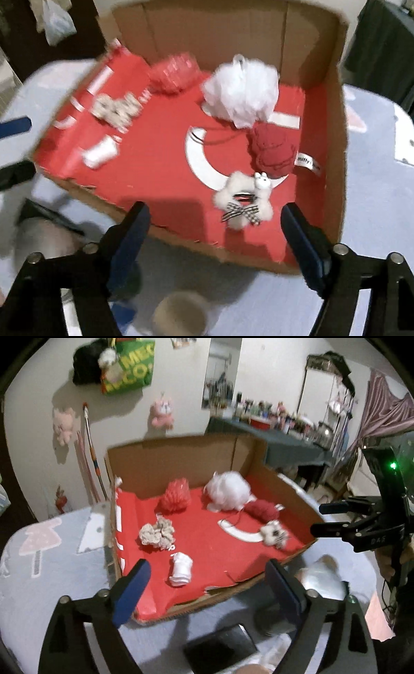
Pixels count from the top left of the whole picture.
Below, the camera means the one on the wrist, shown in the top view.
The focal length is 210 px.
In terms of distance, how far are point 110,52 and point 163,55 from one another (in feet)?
0.317

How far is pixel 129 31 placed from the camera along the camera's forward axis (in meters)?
0.297

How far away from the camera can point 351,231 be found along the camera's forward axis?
189 mm

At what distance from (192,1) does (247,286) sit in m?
0.348

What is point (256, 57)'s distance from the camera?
0.277 m

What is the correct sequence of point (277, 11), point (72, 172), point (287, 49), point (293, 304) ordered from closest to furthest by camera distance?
point (293, 304)
point (277, 11)
point (287, 49)
point (72, 172)

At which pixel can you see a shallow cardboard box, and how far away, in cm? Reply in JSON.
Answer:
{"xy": [337, 143], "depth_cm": 17.5}

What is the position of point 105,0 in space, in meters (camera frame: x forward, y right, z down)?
(1.098, -0.784, -1.228)

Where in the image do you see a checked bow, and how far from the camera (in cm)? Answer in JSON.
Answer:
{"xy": [250, 210], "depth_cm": 20.1}

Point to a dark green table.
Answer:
(399,60)

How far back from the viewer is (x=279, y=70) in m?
0.279

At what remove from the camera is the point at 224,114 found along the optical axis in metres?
0.256

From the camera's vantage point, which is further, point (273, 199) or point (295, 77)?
point (295, 77)

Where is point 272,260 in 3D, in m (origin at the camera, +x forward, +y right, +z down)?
(0.184, 0.061, 0.089)

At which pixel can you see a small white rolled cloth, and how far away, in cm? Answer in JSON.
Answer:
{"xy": [100, 152], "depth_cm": 25.4}

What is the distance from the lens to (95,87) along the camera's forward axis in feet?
0.994

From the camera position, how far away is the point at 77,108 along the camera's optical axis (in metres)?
0.284

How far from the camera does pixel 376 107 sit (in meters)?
0.261

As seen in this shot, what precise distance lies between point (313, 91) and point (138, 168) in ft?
0.888

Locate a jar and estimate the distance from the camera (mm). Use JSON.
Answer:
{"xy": [181, 316], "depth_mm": 115}

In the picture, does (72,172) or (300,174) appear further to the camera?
(72,172)

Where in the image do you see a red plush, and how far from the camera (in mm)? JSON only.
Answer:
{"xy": [273, 148], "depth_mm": 214}

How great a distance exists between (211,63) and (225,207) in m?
0.231
